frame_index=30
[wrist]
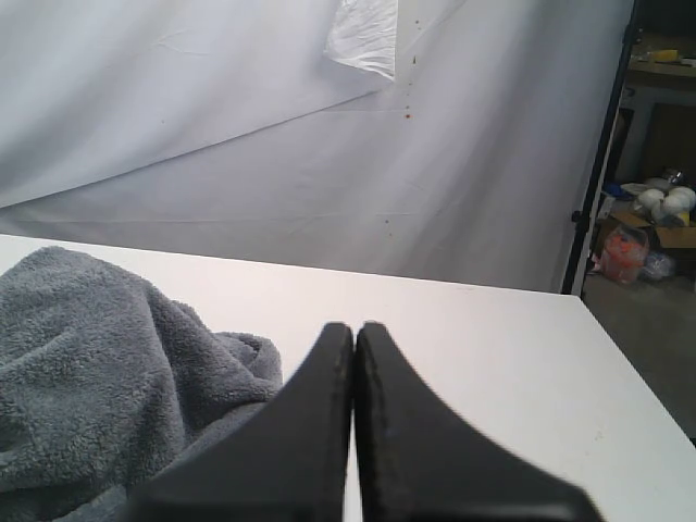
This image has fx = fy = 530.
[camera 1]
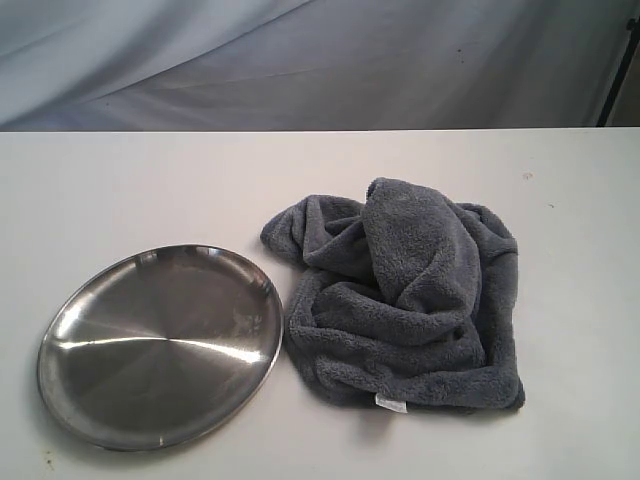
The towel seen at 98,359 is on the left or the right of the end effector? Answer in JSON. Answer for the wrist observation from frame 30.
{"answer": "left"}
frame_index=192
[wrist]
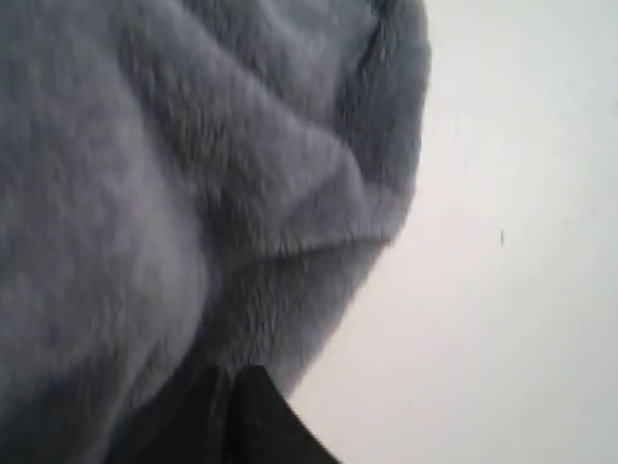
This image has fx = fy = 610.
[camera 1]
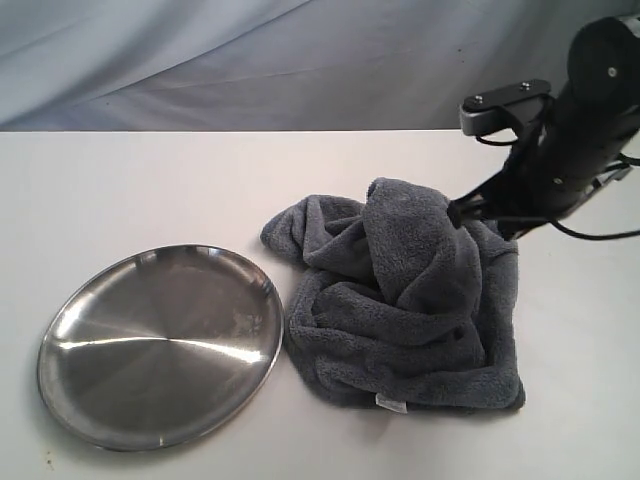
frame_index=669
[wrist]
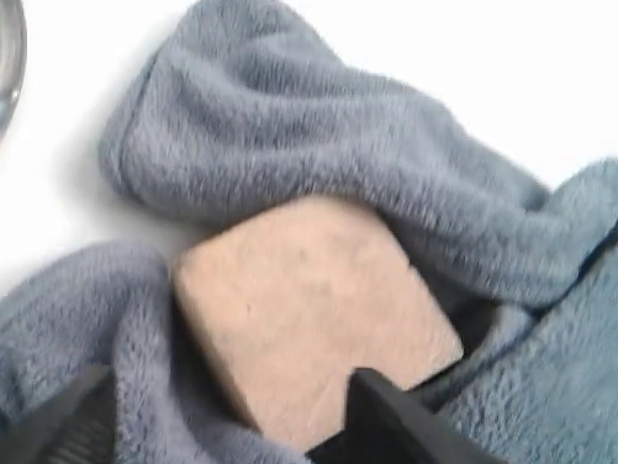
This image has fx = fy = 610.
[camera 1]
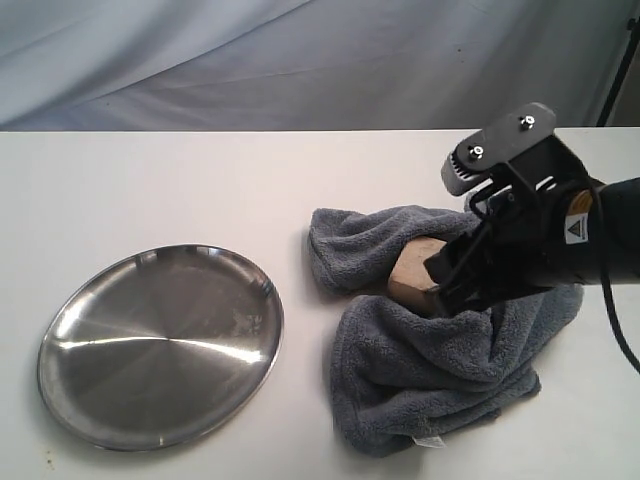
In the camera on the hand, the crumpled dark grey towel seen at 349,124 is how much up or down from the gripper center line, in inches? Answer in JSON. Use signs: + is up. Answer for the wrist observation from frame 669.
{"up_in": 1.7}
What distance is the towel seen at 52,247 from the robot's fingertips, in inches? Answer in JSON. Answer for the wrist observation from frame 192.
{"answer_in": 2.3}
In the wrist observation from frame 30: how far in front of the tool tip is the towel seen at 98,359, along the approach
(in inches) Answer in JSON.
{"answer_in": 7.2}
